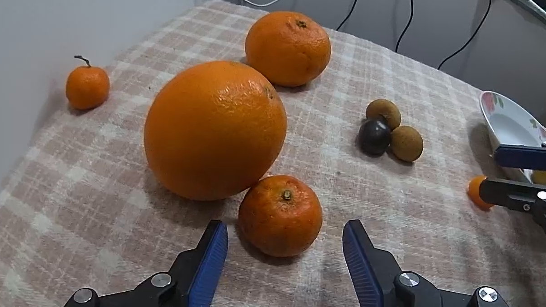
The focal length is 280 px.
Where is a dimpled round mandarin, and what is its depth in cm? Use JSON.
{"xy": [279, 214], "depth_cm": 11.5}
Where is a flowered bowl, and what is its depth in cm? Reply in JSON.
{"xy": [510, 125], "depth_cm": 26.2}
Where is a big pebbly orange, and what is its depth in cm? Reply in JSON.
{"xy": [215, 130], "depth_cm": 10.1}
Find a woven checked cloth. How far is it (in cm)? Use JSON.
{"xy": [380, 216], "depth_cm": 15.8}
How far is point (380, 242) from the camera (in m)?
0.145
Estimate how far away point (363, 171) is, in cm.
18.0
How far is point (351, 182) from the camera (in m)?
0.171
